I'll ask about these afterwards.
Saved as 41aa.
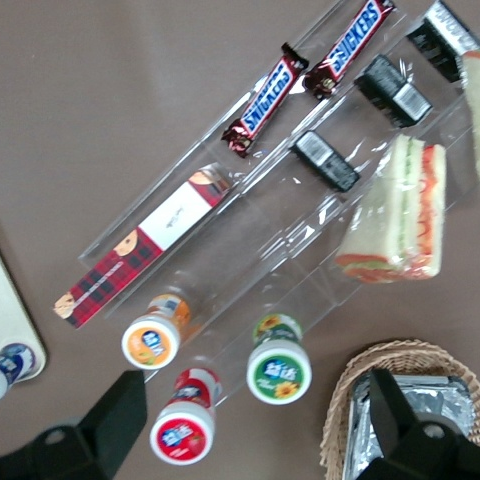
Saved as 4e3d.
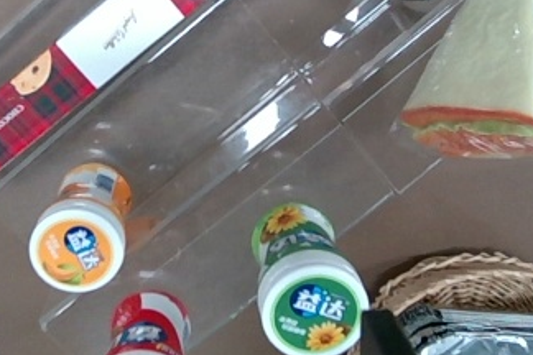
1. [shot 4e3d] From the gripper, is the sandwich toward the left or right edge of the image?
right
